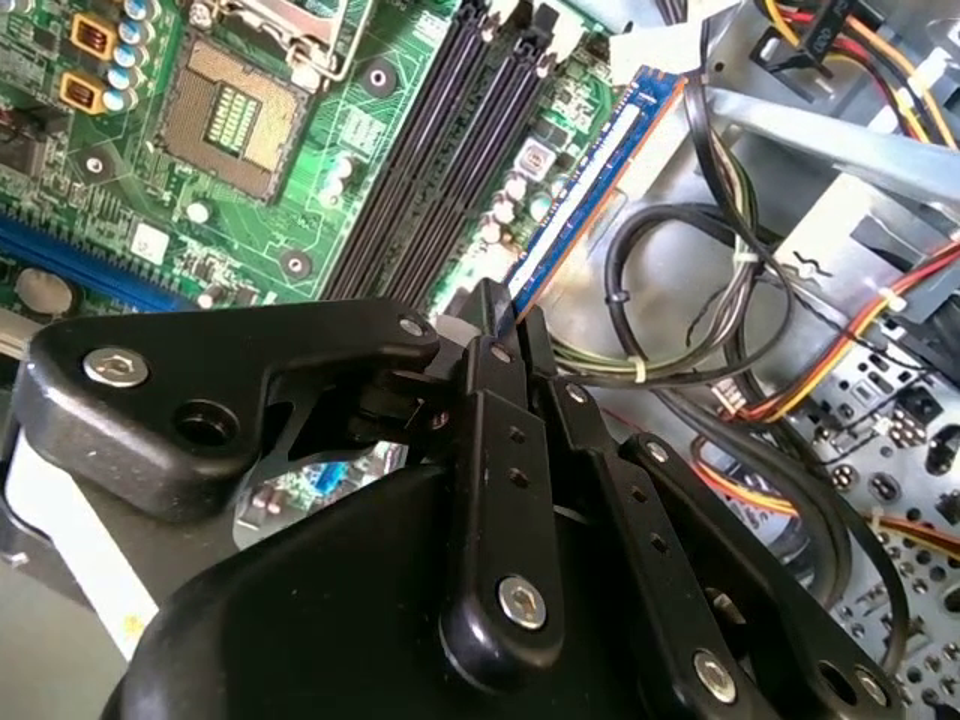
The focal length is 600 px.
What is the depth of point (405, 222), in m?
0.217
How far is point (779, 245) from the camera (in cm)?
18.3
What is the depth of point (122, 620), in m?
0.063
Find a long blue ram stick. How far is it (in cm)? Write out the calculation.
Location: (651, 93)
Opposite edges: (513, 298), (665, 74)
Apparent size = sqrt((665 - 513)^2 + (298 - 74)^2) = 271 px
True size ≈ 6.4 cm
Distance = focal length * true size / apparent size = 600 * 6.4 / 271 = 14.2 cm
